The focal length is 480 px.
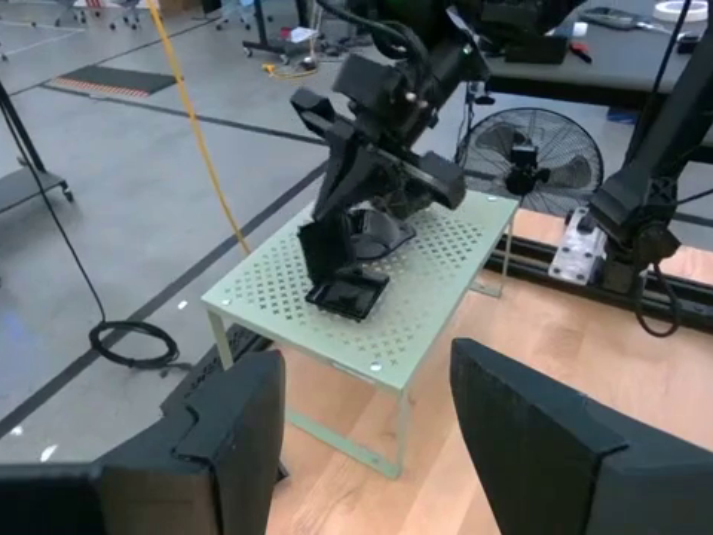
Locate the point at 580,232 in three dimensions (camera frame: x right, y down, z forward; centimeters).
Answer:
(33.7, -5.3, 75.7)

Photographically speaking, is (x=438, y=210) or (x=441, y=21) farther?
(x=438, y=210)

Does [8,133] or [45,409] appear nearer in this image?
[45,409]

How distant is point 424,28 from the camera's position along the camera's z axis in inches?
15.88

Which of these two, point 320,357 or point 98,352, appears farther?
point 98,352

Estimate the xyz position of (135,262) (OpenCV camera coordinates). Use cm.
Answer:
(-104.7, -2.5, 220.2)

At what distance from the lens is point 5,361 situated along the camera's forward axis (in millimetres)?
1750

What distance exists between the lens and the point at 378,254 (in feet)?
1.629

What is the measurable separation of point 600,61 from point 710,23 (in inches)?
21.65

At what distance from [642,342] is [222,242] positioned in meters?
1.962

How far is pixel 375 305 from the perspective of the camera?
470 mm

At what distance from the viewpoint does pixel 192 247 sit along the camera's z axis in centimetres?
227.1

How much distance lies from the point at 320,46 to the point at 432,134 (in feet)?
7.232

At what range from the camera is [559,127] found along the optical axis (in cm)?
179.9

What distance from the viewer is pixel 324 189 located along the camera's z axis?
43.7 cm

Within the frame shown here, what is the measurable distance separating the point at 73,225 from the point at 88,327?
87.1 centimetres

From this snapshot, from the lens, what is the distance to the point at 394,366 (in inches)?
16.21

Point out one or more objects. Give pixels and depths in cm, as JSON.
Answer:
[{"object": "small square black plate", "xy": [342, 278], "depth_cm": 47.3}]
